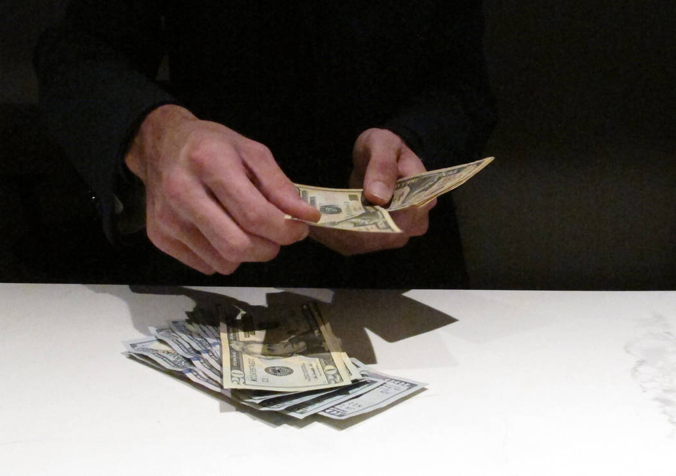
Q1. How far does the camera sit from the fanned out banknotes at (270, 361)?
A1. 694 mm

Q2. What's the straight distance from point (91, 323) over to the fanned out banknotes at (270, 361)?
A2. 174 mm

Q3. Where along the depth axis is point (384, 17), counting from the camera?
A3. 915 mm

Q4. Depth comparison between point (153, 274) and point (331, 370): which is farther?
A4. point (153, 274)

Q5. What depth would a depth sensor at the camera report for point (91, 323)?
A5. 766 mm

